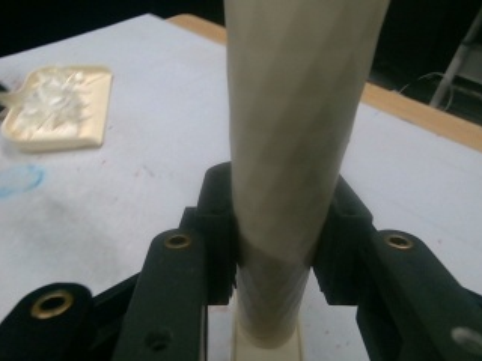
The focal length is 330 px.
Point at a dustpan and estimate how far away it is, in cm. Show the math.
Position in the image: (61, 106)
Endpoints: (8, 109), (107, 109)
Size in the image = 107 - 8 = 99 px
Actual size: about 11.7 cm
Distance from the camera = focal length * actual size / size in the image = 330 * 11.7 / 99 = 39.0 cm
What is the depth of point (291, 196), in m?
0.068
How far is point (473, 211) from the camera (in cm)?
32.4
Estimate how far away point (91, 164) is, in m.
0.353
